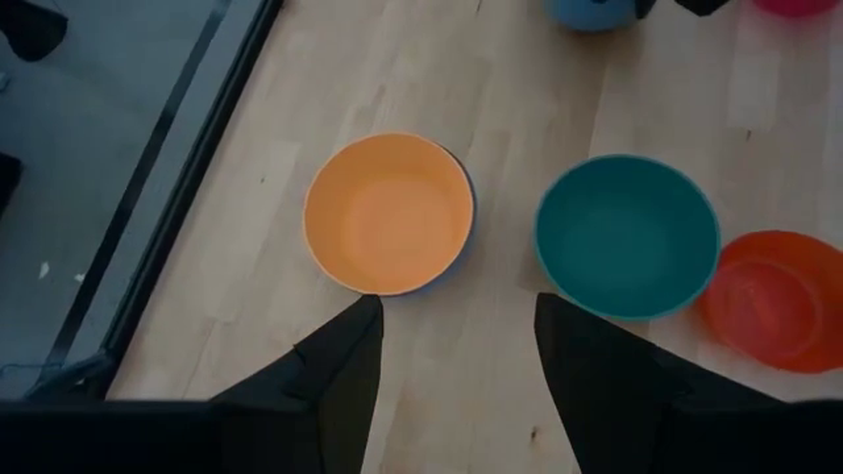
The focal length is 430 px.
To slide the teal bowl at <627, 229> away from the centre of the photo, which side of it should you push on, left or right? left
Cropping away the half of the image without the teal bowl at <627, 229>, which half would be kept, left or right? right
